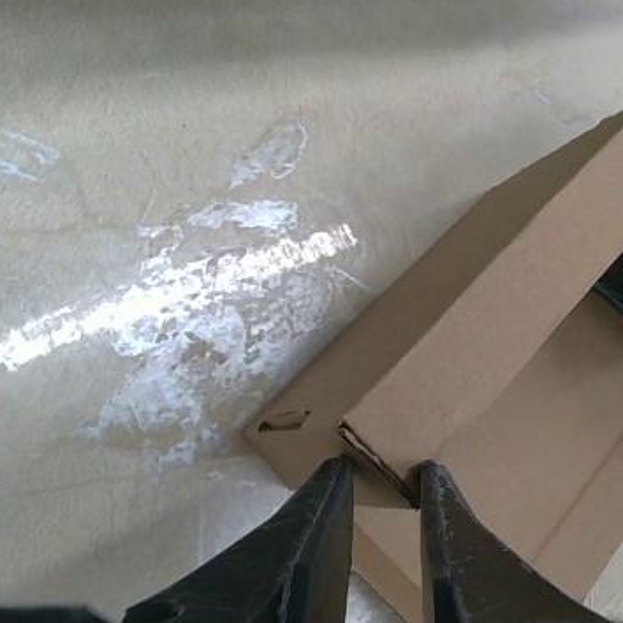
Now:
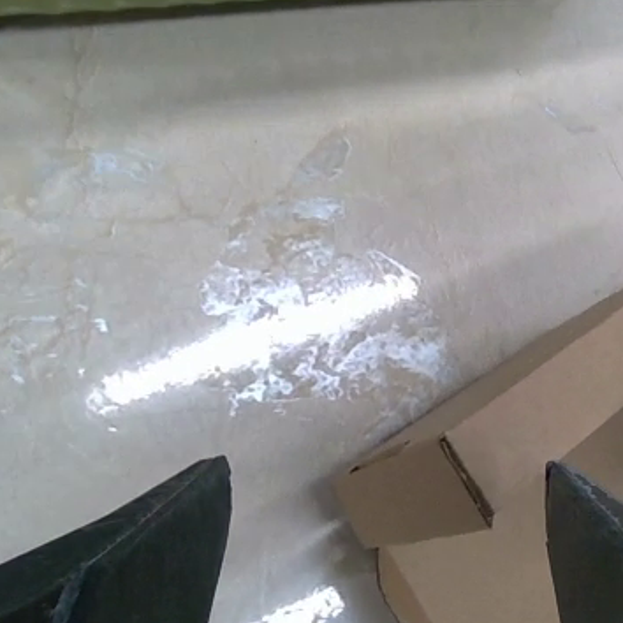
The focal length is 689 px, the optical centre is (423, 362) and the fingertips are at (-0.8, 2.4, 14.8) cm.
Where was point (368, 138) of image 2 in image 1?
[328, 124]
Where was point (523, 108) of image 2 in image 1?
[511, 91]
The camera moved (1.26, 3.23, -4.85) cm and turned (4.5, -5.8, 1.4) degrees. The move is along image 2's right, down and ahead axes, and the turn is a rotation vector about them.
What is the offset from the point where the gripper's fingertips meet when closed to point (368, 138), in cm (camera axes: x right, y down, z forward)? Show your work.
Same point in image 1: (328, 124)
Lens distortion: small
Without the rotation = (328, 124) rotated by (-4.5, 5.8, -1.4) degrees = (395, 186)
Parallax in y = 186 − 138 = 48 px
Pixels from centre = 186 − 362 = -176 px
Depth = (focal length × move down − pixels from centre × move ahead) / parallax = (689 × 3.23 − (-176) × (-4.85)) / 48 = (2225.47 − 853.6) / 48 = 1371.87 / 48 = 28.6 cm
Right of the camera = (x − centre x) × depth / focal length = (368 − 423) × 28.6 / 689 = -2.3 cm
Down from the camera = (y − centre y) × depth / focal length = (138 − 362) × 28.6 / 689 = -9.3 cm
From the fingertips = (right, down, depth) − fingertips = (-2.3, -9.3, 28.6) − (-0.8, 2.4, 14.8) = (-1.5, -11.7, 13.8) cm
Is that point where the fingertips would close? no
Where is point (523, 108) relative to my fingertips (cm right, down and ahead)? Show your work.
Same point in image 1: (511, 91)
Lens distortion: small
Without the rotation = (511, 91) rotated by (-4.5, 5.8, -1.4) degrees = (574, 145)
Parallax in x = 574 − 523 = 51 px
Pixels from centre = 574 − 423 = 151 px
Depth = (focal length × move right − pixels from centre × move ahead) / parallax = (689 × 1.26 − 151 × (-4.85)) / 51 = (868.14 − (-732.35)) / 51 = 1600.49 / 51 = 31.4 cm
Right of the camera = (x − centre x) × depth / focal length = (523 − 423) × 31.4 / 689 = 4.6 cm
Down from the camera = (y − centre y) × depth / focal length = (108 − 362) × 31.4 / 689 = -11.6 cm
From the fingertips = (right, down, depth) − fingertips = (4.6, -11.6, 31.4) − (-0.8, 2.4, 14.8) = (5.4, -14.0, 16.6) cm
Is that point where the fingertips would close? no
